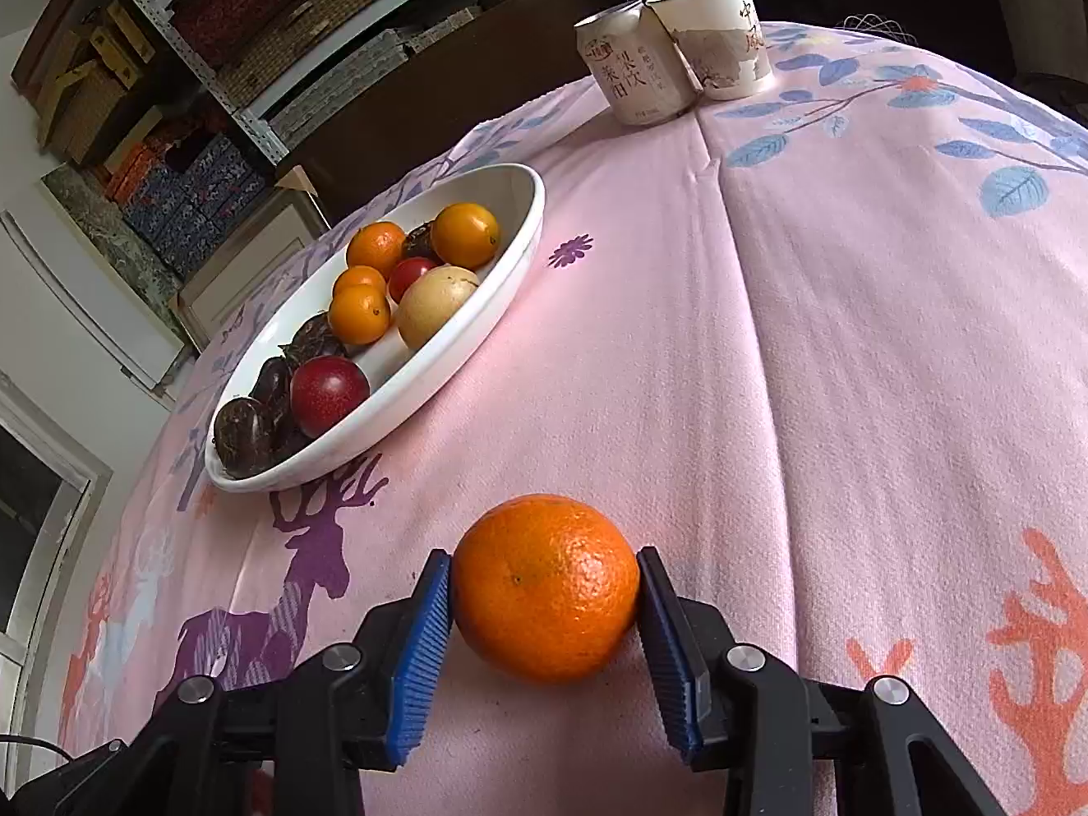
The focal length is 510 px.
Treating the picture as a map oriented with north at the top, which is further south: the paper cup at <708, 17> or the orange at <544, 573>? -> The orange.
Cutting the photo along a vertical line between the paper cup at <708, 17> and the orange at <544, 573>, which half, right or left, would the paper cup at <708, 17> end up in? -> Right.
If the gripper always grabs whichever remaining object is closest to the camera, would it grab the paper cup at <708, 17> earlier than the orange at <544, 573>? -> No.
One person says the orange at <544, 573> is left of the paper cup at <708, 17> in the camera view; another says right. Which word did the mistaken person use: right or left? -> Right.
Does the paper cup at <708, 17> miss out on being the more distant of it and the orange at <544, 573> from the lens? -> No.
